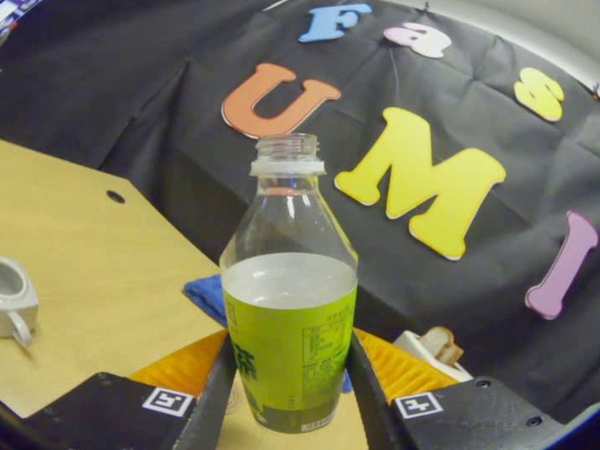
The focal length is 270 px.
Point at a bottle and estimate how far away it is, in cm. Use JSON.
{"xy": [289, 259], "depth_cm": 10.1}
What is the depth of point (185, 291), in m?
0.433
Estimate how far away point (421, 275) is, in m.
0.535
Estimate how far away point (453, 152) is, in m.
0.594
